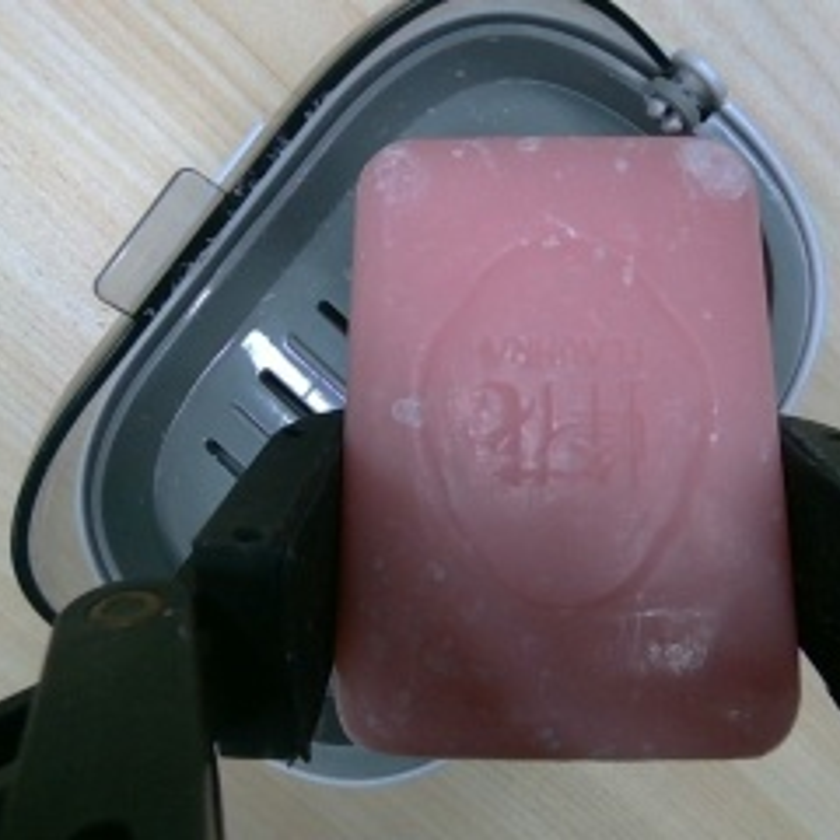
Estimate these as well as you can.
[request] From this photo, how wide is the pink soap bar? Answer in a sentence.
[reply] I'd say 4.9 cm.
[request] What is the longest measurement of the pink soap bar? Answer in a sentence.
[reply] It's 7.0 cm long.
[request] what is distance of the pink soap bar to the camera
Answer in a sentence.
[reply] I'd say 8.4 cm.
